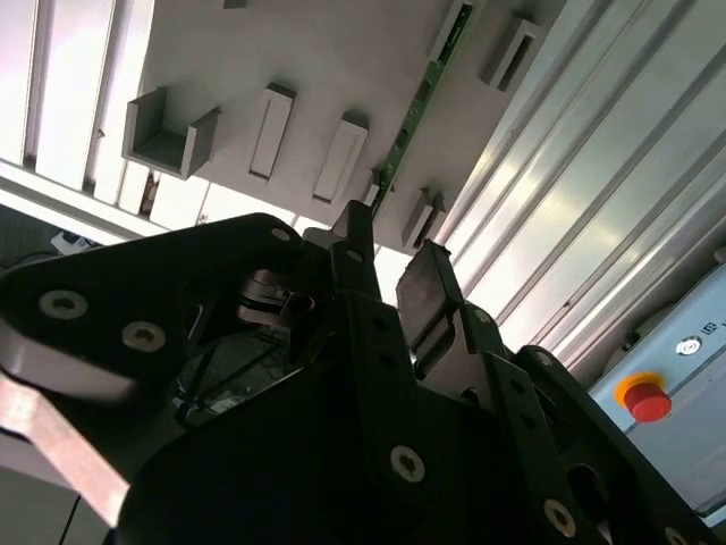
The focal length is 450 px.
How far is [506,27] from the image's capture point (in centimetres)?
24.2

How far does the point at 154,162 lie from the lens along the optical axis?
0.252m

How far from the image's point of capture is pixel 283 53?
254 mm

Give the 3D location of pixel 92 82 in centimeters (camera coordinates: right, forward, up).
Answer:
(-16.5, 27.3, 11.5)

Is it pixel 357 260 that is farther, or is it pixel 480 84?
pixel 480 84

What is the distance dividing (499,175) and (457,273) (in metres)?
0.080

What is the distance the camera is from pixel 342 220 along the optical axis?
142mm

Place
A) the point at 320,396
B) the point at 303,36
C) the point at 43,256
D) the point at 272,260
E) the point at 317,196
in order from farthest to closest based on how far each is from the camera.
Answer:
the point at 43,256
the point at 317,196
the point at 303,36
the point at 272,260
the point at 320,396

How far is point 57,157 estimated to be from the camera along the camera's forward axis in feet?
0.980

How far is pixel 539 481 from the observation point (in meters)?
0.071

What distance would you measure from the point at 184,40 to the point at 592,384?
0.405 metres

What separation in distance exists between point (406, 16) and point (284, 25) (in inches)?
2.66

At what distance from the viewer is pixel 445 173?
290 millimetres

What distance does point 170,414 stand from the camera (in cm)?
6.9

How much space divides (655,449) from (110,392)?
45.7 cm

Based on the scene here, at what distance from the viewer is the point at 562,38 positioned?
25.3cm

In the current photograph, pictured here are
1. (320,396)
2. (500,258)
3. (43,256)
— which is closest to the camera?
(320,396)

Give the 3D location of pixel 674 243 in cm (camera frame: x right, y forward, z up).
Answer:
(22.5, 31.9, 1.9)

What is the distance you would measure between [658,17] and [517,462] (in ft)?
0.922

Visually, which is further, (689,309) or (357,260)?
(689,309)

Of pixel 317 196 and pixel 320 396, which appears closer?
pixel 320 396

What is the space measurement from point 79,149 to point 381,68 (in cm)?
20.6

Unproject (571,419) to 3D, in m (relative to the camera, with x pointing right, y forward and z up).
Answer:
(0.049, 0.104, -0.035)
